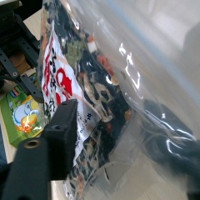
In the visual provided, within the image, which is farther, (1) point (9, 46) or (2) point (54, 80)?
(1) point (9, 46)

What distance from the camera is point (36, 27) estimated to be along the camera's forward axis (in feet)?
1.714

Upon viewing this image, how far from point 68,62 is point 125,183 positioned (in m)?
0.159

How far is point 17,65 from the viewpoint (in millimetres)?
279

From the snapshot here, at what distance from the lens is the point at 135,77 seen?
289 millimetres

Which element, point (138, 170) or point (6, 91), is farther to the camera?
point (6, 91)

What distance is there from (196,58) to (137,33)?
0.114 m

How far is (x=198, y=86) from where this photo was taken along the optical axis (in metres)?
0.247

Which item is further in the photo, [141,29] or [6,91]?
[6,91]

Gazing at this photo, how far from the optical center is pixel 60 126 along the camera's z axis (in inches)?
2.86

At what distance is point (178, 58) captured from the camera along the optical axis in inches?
11.18

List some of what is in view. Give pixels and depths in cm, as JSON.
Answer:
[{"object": "bag", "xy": [95, 95], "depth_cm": 9.7}]

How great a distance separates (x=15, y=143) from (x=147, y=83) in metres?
0.229

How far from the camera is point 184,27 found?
0.315 metres

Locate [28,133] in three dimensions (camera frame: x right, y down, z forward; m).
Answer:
(-0.114, 0.054, 0.284)

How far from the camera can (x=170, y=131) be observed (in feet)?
0.735

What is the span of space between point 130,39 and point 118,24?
4.0cm

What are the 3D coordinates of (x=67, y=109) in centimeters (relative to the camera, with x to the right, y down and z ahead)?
(-1.5, 0.5, 8.7)
